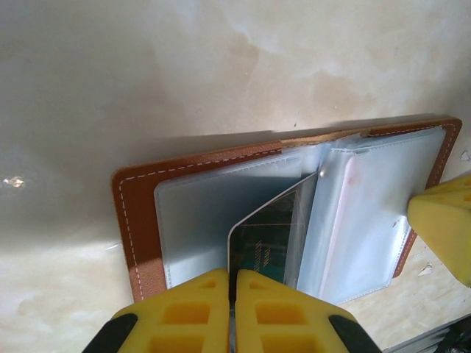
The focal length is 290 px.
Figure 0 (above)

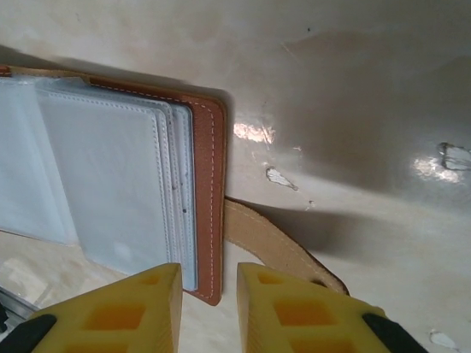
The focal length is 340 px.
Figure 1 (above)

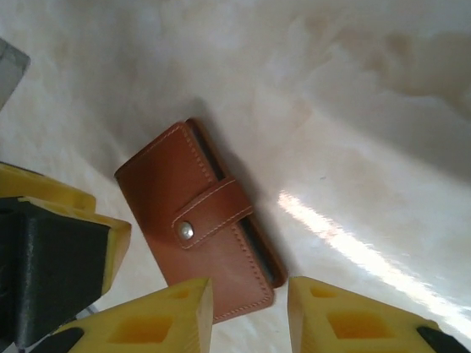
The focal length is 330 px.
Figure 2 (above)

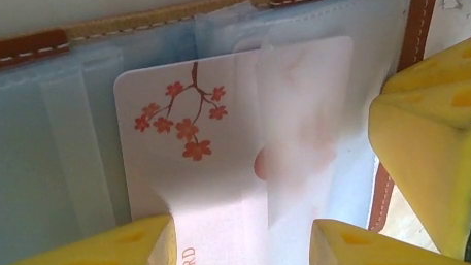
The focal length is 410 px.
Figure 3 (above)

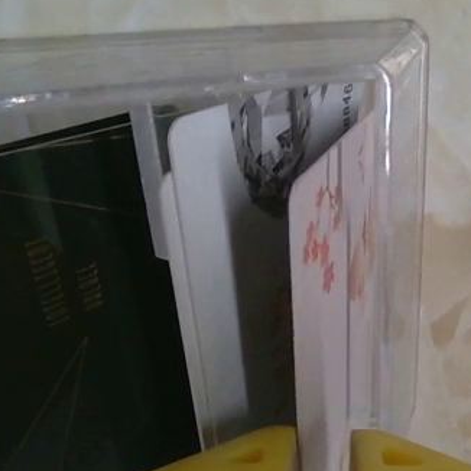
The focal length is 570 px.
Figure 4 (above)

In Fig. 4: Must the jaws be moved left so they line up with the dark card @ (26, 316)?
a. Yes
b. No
a. Yes
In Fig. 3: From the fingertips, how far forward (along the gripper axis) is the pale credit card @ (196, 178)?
0.008m.
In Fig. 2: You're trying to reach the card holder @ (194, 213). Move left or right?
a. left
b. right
a. left
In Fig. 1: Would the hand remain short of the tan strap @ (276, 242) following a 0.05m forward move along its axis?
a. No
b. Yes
a. No
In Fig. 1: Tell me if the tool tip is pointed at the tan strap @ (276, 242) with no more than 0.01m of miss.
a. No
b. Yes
a. No
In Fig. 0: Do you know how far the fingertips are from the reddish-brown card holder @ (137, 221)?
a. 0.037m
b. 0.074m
a. 0.037m
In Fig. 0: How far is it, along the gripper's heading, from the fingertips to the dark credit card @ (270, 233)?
0.018m.
